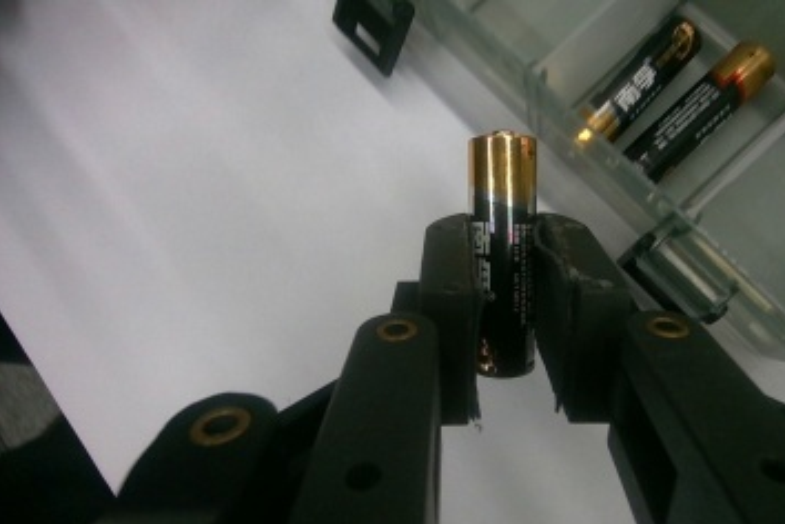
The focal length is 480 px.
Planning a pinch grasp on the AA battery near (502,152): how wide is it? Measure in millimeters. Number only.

10

